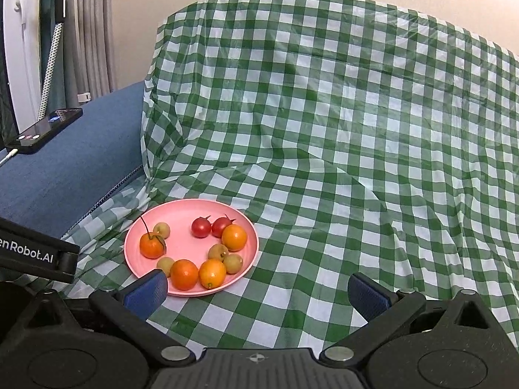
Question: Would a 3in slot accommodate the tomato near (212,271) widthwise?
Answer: yep

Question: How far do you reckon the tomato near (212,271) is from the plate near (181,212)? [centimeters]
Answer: 15.4cm

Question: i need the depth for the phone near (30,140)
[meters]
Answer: 0.312m

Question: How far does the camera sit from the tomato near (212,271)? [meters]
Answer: 0.341m

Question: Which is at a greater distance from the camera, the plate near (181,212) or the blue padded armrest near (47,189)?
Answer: the plate

